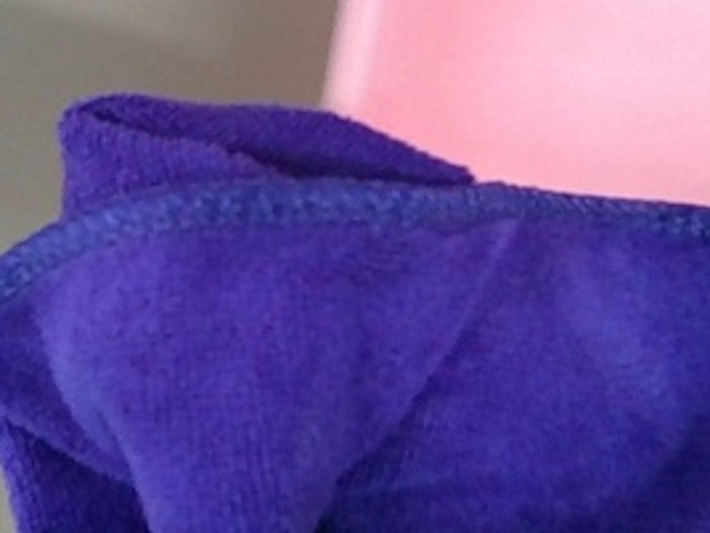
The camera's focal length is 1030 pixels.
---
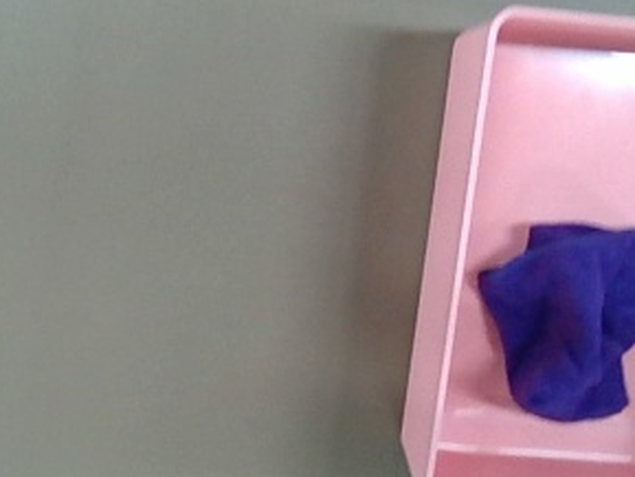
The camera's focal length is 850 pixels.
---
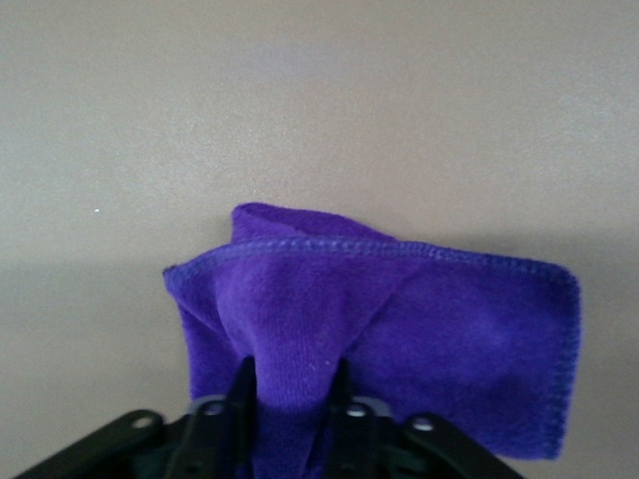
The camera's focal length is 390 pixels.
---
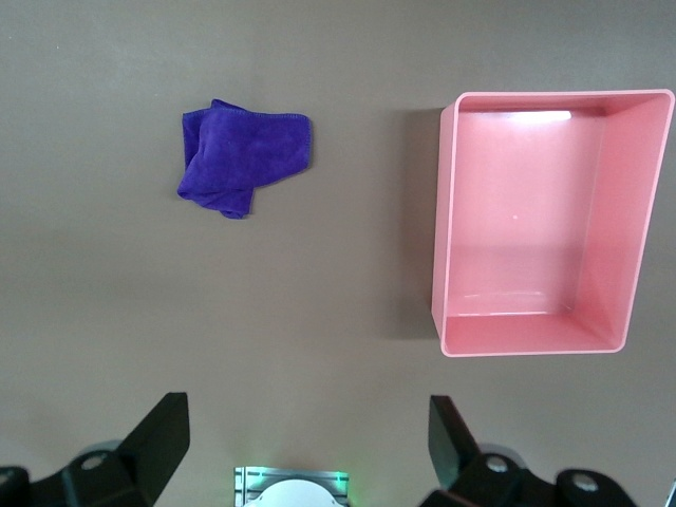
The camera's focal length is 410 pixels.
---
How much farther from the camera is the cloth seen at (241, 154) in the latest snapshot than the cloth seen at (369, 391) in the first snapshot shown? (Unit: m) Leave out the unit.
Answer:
0.379
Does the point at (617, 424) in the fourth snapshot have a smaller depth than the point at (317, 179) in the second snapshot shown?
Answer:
no
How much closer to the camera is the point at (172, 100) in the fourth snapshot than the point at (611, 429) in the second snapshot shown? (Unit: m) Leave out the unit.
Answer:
0.129
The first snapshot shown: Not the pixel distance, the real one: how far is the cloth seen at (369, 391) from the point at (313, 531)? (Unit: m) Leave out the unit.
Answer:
0.020
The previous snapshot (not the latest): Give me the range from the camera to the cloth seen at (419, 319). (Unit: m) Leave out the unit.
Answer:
0.145
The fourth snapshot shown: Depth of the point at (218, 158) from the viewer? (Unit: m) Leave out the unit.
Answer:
0.508
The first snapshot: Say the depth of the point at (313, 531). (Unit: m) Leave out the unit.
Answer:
0.140
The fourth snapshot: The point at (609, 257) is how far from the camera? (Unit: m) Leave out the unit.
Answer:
0.538
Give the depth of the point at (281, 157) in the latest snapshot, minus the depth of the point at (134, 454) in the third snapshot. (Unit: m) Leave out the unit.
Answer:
0.439
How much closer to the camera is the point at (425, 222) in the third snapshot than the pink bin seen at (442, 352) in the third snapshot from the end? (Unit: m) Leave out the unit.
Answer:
0.384
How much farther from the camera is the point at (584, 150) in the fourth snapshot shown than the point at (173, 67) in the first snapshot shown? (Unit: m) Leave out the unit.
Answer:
0.199
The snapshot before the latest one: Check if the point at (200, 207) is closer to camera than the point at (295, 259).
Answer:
no
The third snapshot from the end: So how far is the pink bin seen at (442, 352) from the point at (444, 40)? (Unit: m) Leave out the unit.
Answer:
0.207
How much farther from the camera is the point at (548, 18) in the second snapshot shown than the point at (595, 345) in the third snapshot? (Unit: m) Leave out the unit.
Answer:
0.338
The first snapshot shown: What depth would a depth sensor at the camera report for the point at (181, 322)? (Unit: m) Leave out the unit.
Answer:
0.129
